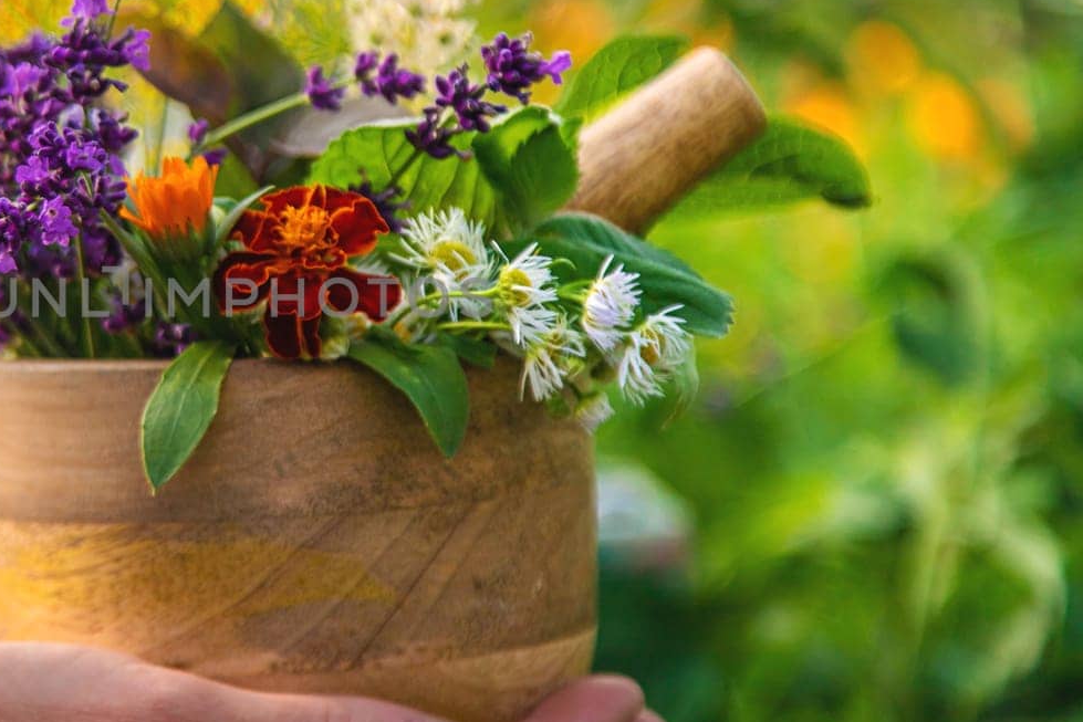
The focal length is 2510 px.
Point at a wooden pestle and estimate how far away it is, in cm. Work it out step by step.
Position in the image: (666, 139)
Edge pixels: (566, 209), (742, 76)
Size in pixels = √((742 − 566)² + (209 − 76)²) = 221 px
Actual size ≈ 4.4 cm
Depth = focal length × actual size / size in pixels = 2510 × 4.4 / 221 = 50.0 cm
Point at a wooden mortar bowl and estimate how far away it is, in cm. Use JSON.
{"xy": [278, 534], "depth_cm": 47.2}
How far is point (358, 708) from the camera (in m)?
0.473
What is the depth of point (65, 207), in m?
0.454
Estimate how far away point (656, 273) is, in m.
0.475
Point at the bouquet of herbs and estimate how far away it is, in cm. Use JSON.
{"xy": [277, 171], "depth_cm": 50.2}
